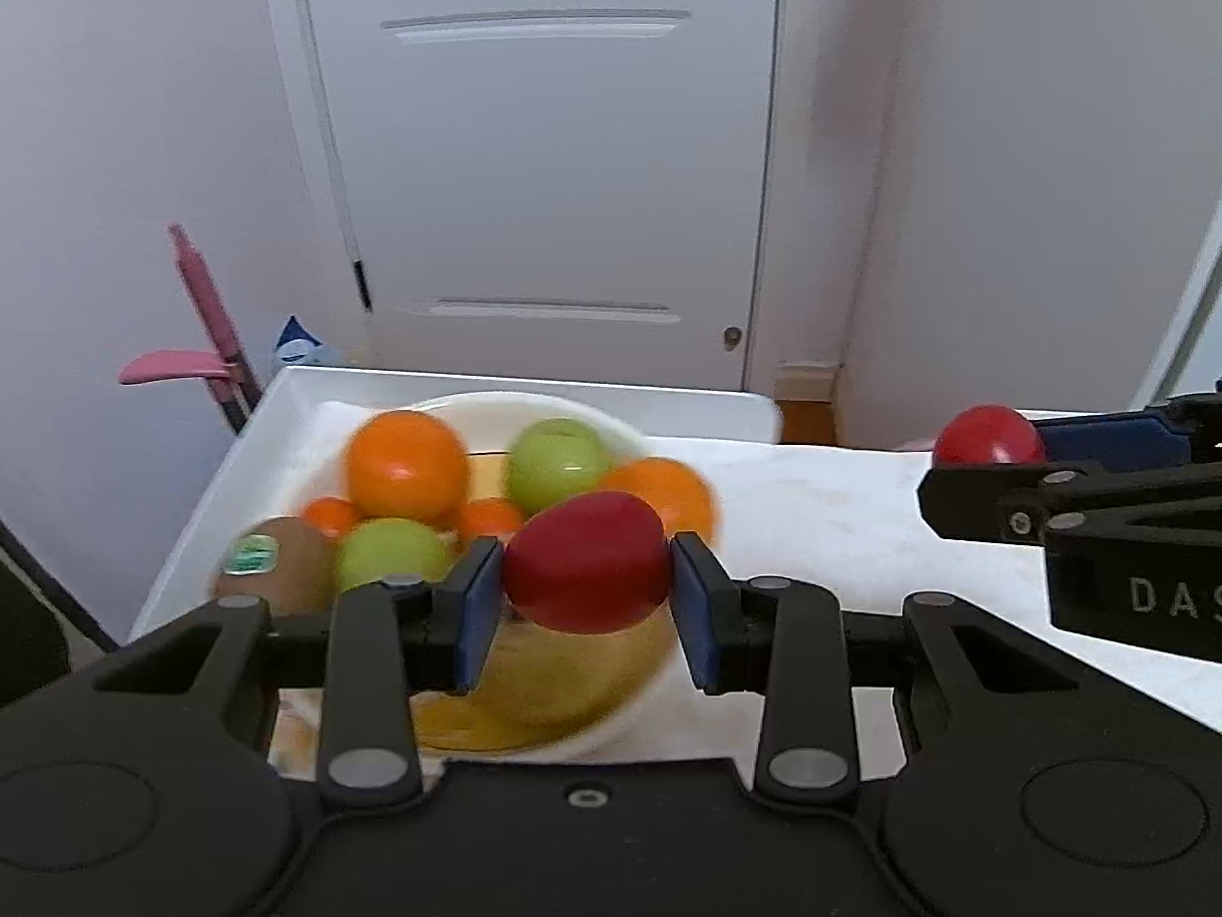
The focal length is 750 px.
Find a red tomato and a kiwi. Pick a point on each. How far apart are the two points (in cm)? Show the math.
Red tomato: pixel (589, 565), depth ≈ 14.1 cm
Kiwi: pixel (283, 560), depth ≈ 26.2 cm
Difference in the image plane ≈ 12.0 cm
Depth difference = 26.2 - 14.1 = 12.1 cm
Straight-line distance = √(difference in the image plane² + depth difference²) = √(12.0² + 12.1²) = 17.0 cm
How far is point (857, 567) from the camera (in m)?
0.334
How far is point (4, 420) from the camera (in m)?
0.619
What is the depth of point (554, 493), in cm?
32.0
